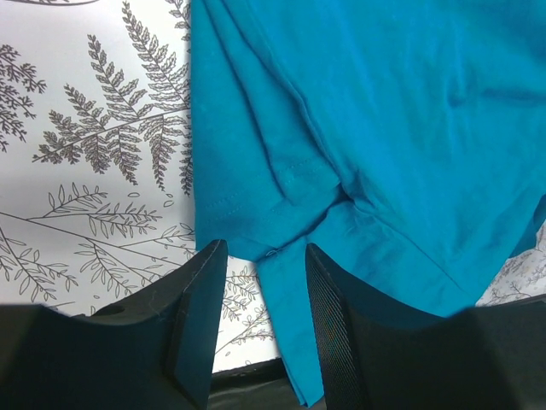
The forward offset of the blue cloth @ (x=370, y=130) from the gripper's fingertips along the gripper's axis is seven centimetres.
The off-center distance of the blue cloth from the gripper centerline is six centimetres right.
